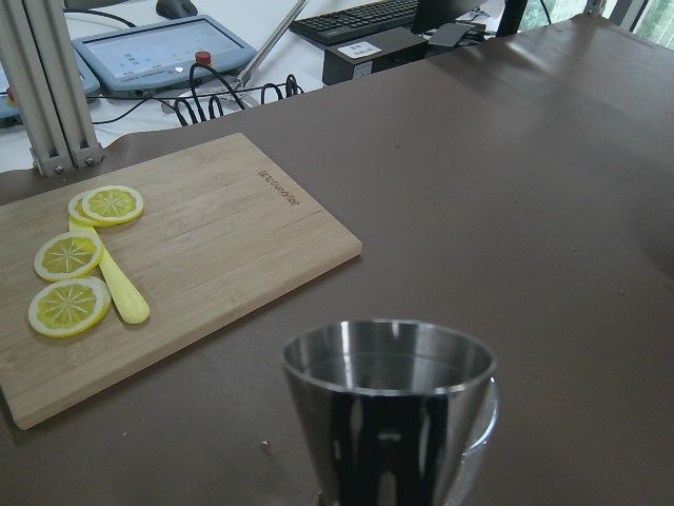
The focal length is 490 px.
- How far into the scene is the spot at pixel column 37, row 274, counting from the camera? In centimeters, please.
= 42.9
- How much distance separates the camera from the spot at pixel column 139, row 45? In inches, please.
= 37.3
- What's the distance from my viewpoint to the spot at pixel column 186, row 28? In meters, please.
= 1.019
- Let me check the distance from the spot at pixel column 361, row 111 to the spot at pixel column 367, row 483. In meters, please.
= 0.602
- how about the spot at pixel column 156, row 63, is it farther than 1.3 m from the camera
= no
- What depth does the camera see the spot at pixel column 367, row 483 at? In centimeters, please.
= 20.6
